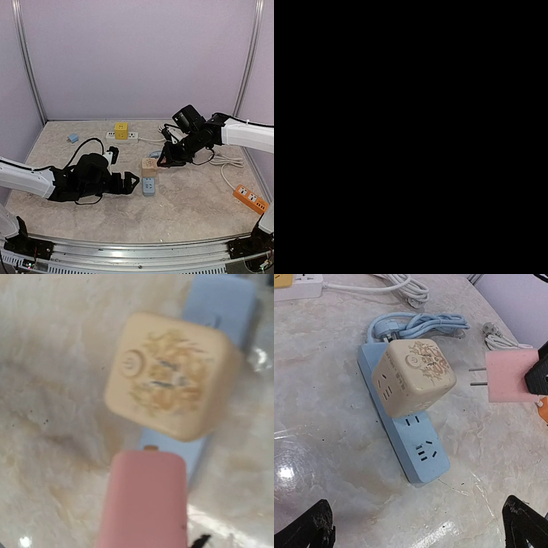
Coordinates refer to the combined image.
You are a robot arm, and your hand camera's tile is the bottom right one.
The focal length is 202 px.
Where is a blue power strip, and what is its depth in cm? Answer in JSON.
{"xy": [422, 454], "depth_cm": 20.3}
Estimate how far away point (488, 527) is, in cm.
23.0
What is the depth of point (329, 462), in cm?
18.3
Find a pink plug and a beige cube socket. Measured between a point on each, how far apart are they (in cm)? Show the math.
Pink plug: at (509, 376), depth ≈ 13.6 cm
Beige cube socket: at (414, 376), depth ≈ 16.2 cm
Difference across the image ≈ 7.0 cm
Depth difference = 16.2 − 13.6 = 2.6 cm
Total distance = √(difference across the image² + depth difference²) = √(7.0² + 2.6²) = 7.5 cm
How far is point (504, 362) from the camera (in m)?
0.14
